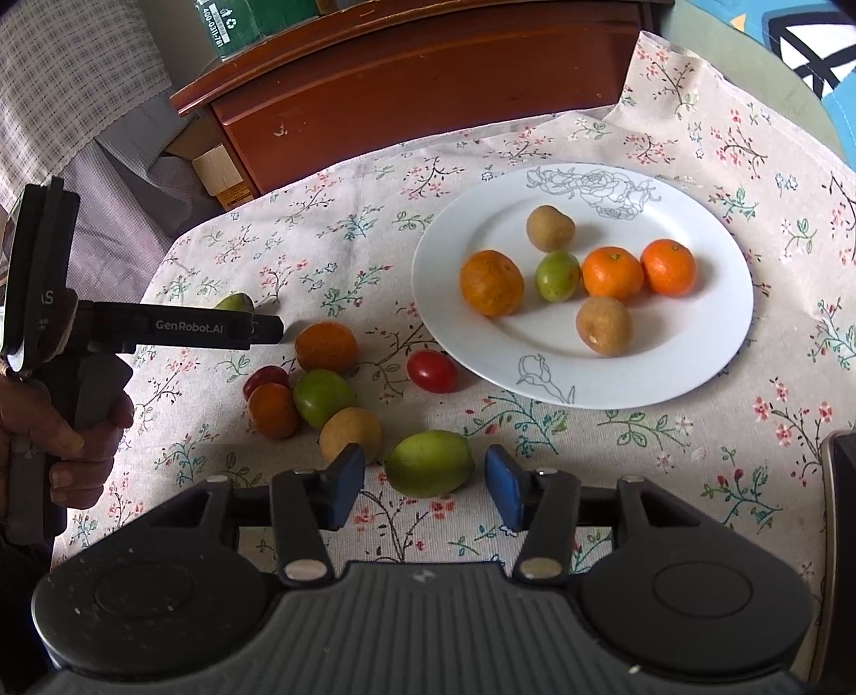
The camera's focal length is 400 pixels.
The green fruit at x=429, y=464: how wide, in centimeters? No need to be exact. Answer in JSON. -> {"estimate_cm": 4}
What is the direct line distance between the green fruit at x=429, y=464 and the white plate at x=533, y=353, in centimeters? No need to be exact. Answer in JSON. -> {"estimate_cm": 7}
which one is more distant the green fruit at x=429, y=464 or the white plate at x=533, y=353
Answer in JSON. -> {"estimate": "white plate"}
